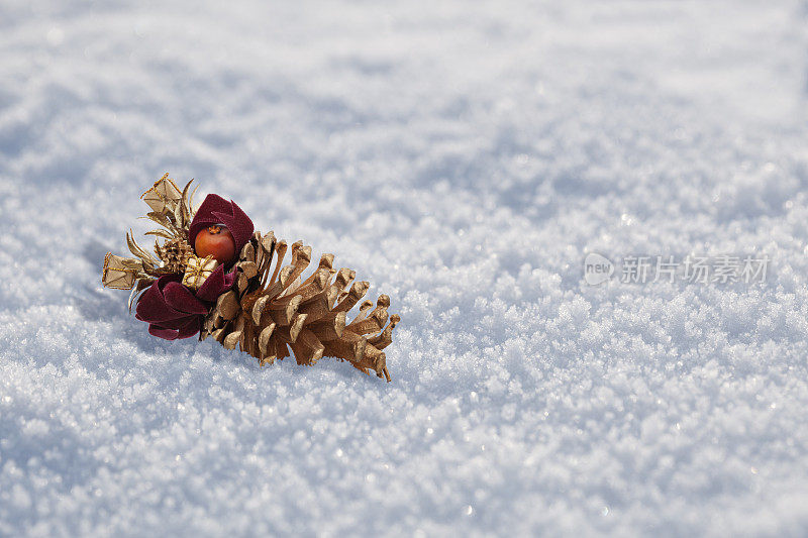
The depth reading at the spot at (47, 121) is six hundred eighty millimetres.
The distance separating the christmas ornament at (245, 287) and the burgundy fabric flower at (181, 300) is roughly twenty-seven millimetres.
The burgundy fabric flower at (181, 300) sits four hundred ninety-nine millimetres from the camera.
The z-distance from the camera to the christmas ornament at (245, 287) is five hundred five millimetres.
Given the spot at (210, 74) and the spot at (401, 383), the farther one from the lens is the spot at (210, 74).
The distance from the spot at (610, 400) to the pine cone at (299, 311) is one hundred thirty-five millimetres.
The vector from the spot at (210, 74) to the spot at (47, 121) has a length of one hundred five millimetres.
